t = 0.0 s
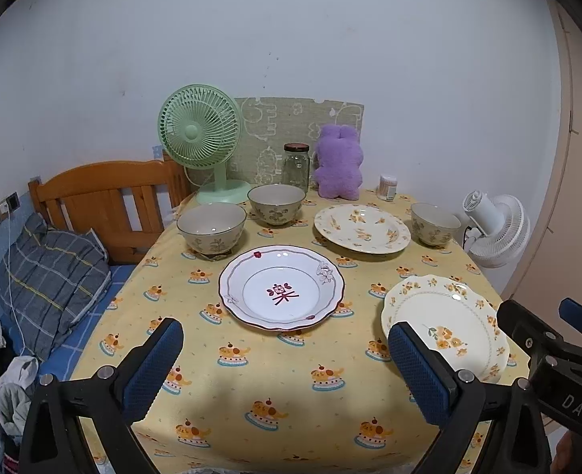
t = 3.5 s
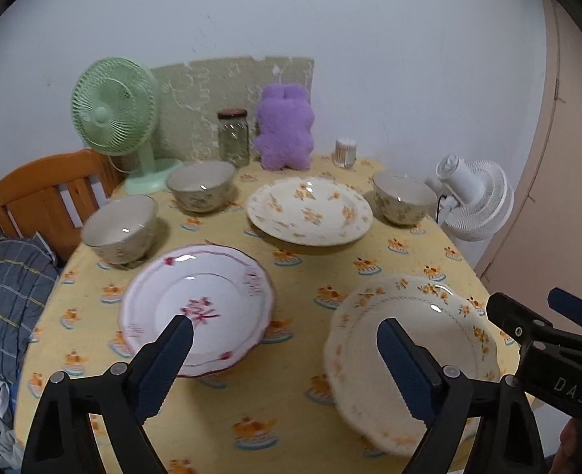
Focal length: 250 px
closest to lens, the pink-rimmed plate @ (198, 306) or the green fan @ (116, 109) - The pink-rimmed plate
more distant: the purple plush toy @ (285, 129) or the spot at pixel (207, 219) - The purple plush toy @ (285, 129)
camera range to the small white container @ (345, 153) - 23.3 in
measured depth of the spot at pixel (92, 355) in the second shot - 7.7 in
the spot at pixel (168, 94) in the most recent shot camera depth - 19.9 in
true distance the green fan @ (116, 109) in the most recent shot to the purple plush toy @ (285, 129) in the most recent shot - 14.4 in
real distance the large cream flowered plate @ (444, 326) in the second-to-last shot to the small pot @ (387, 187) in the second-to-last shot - 19.2 in
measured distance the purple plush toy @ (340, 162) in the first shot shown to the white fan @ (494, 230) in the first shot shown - 23.3 in
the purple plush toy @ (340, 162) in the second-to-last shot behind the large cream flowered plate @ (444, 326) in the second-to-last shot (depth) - 14.0 in
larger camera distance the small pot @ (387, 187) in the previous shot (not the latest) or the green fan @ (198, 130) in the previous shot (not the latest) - The small pot
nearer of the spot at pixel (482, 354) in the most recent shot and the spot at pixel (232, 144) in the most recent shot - The spot at pixel (482, 354) in the most recent shot
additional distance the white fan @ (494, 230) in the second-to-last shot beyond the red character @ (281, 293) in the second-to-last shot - 10.8 in
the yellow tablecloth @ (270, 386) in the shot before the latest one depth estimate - 9.3 in
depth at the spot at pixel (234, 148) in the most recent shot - 21.4 in
